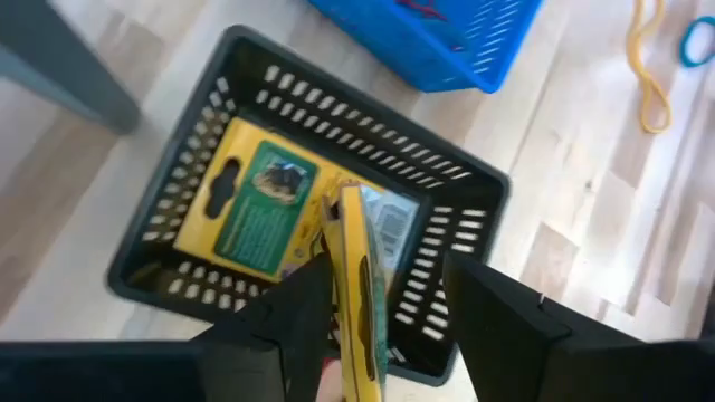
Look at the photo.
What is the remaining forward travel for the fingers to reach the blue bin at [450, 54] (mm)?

In the gripper's forward direction, the gap from the tips to the blue bin at [450, 54] measures 93 millimeters.

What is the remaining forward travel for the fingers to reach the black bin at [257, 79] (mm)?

In the gripper's forward direction, the gap from the tips to the black bin at [257, 79] measures 73 millimeters.

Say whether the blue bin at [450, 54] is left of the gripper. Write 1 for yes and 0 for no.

0

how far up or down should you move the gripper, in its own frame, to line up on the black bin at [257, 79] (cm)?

For the arm to point straight at the black bin at [257, 79], its up/down shift in the gripper's frame is 5.3 centimeters up.

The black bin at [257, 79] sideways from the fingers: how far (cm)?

Taken left-right from the claw, the black bin at [257, 79] is located 5.6 centimeters left.

